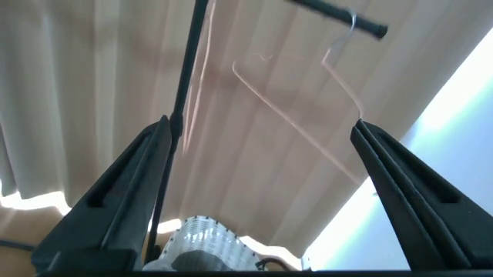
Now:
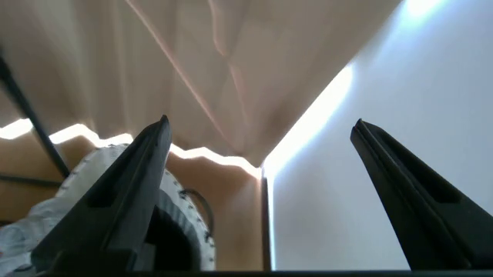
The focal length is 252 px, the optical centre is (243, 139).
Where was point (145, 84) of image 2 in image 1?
[210, 172]
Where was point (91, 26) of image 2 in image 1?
[187, 126]
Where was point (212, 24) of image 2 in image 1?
[275, 125]
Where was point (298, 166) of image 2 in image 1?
[348, 248]
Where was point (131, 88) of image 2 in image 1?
[198, 175]
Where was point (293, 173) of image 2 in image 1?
[344, 256]
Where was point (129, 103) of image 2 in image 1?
[191, 190]
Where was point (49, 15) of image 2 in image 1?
[163, 118]
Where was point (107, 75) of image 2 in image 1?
[183, 164]
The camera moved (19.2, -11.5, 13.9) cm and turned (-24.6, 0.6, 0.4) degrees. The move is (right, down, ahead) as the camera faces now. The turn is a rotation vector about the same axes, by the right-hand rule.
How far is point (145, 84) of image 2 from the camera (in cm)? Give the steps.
In image 1: (210, 172)
Lens distortion: small
Corrected for the turn = (210, 172) rotated by (24.6, -0.6, -0.4) degrees = (206, 62)
Disparity in x = 206 - 145 = 61 px
Pixels from centre = 206 - 243 = -37 px
Depth = (focal length · move right - pixels from centre · move ahead) / disparity = (252 · 19.2 - (-37) · 13.9) / 61 = (4838.4 - (-514.3)) / 61 = 5352.7 / 61 = 87.7 cm
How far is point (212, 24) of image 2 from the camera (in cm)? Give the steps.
In image 1: (275, 125)
Lens distortion: small
Corrected for the turn = (275, 125) rotated by (24.6, -0.6, -0.4) degrees = (276, 6)
Disparity in x = 276 - 212 = 64 px
Pixels from centre = 276 - 243 = 33 px
Depth = (focal length · move right - pixels from centre · move ahead) / disparity = (252 · 19.2 - 33 · 13.9) / 64 = (4838.4 - 458.7) / 64 = 4379.7 / 64 = 68.4 cm
